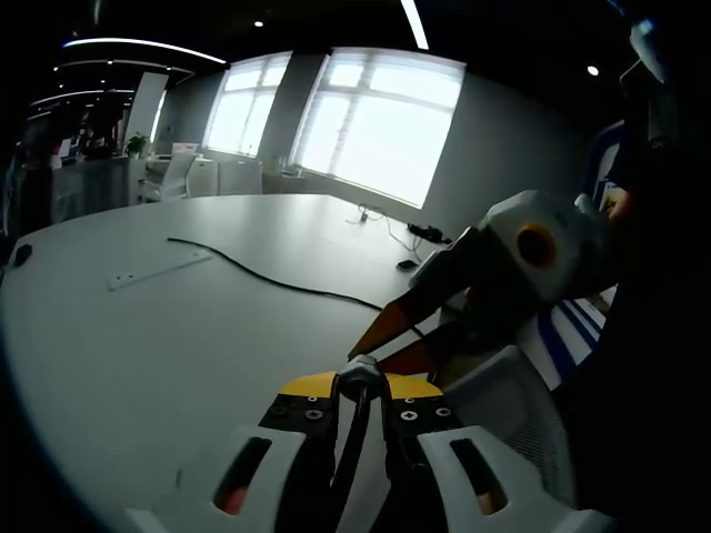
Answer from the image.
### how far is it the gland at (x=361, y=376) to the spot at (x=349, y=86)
About 10.3 feet

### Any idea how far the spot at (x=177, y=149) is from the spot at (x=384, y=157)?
About 9.9 feet

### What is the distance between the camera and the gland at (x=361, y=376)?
About 0.4 feet

